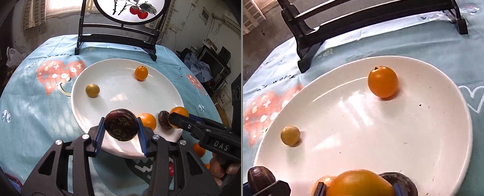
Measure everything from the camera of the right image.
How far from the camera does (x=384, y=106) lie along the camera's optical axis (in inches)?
9.34

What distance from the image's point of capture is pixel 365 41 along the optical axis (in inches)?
15.72

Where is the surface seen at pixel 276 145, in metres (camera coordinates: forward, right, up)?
(0.246, -0.122, -0.062)

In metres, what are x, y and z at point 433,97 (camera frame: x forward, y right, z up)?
(0.208, 0.078, 0.003)

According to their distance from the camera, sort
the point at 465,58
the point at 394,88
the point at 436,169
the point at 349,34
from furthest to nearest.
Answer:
1. the point at 349,34
2. the point at 465,58
3. the point at 394,88
4. the point at 436,169

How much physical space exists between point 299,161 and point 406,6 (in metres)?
0.349

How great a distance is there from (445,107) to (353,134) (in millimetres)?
109

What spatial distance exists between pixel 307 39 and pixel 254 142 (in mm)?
267

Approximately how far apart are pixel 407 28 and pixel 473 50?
0.499 feet

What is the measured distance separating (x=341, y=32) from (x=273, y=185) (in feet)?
1.204

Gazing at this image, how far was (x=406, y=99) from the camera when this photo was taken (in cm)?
23.0

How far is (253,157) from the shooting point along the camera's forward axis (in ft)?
0.877

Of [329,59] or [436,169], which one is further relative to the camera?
[329,59]

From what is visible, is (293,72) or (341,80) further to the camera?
(293,72)

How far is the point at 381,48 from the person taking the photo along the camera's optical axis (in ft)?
1.163

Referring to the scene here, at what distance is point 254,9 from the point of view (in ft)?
2.977

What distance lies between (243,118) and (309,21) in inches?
33.64

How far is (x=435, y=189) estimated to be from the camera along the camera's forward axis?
5.12 inches

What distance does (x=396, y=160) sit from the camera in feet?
0.585

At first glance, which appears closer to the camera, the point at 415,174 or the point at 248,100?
the point at 415,174

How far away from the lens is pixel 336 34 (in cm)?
43.2

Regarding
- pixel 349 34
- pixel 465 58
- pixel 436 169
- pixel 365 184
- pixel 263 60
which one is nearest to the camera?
pixel 365 184

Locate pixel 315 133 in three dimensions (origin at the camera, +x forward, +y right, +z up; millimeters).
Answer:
(249, -64, -46)
